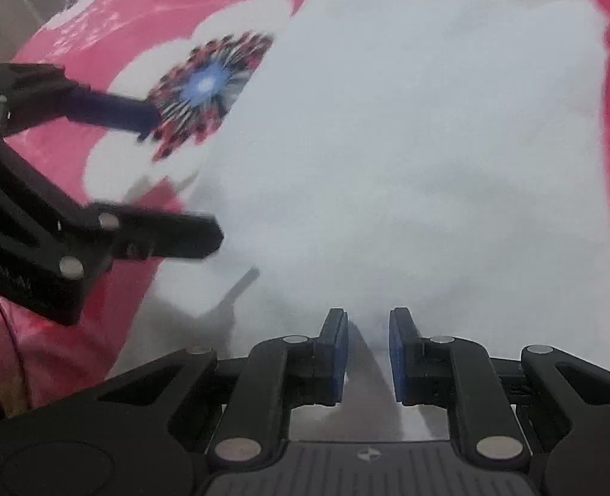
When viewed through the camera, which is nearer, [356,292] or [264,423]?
[264,423]

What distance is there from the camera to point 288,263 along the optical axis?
0.664 feet

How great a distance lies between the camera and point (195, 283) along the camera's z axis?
0.222 meters

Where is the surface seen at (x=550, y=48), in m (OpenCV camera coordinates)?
(0.129, -0.106, 0.197)

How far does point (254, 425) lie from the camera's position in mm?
65

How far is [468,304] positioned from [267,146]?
134mm

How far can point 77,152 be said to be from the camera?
1.154 feet

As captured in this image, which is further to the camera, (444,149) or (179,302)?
(179,302)

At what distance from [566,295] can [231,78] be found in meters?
0.273

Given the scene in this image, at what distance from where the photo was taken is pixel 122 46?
41.7cm

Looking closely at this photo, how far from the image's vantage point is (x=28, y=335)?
27.2 cm

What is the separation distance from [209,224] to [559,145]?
0.154 meters

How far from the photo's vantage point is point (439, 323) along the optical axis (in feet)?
0.578

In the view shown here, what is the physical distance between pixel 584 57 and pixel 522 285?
13.0 cm

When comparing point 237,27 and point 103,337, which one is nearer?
point 103,337

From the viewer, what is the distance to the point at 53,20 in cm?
56.6

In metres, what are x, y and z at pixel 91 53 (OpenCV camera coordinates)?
(-0.250, -0.210, 0.434)
